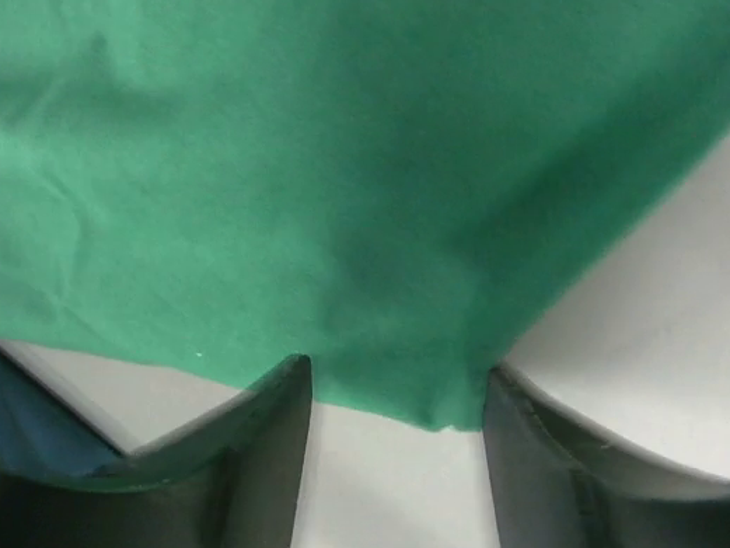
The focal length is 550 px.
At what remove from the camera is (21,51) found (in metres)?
0.158

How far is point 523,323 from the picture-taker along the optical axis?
0.134 m

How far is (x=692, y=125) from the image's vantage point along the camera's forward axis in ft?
0.315

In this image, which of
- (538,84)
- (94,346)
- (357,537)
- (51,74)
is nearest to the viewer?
(538,84)

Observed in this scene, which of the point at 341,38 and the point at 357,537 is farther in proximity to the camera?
the point at 357,537

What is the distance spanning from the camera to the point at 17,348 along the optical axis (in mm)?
289

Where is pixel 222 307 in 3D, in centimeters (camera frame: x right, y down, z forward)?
(-4.6, 1.1, 17.8)

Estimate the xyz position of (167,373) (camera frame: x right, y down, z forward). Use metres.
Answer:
(-0.082, 0.042, 0.231)

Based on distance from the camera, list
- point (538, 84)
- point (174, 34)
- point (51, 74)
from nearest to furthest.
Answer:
1. point (538, 84)
2. point (174, 34)
3. point (51, 74)

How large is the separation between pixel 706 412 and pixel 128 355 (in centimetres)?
19.5

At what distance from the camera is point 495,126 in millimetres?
111

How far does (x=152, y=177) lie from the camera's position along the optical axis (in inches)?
6.27

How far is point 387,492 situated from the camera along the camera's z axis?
0.686 feet

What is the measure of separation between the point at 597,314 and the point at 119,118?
13.4 centimetres

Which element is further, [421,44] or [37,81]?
[37,81]

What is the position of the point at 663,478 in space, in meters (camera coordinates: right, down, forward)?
(0.035, 0.024, 0.061)

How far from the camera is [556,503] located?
0.068m

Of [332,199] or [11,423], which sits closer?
[332,199]

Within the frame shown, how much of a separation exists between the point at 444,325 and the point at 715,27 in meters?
0.085

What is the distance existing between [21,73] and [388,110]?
115 mm

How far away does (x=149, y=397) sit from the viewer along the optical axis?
0.831 feet

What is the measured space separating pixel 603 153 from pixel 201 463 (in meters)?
0.090

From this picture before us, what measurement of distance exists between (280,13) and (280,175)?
0.039m
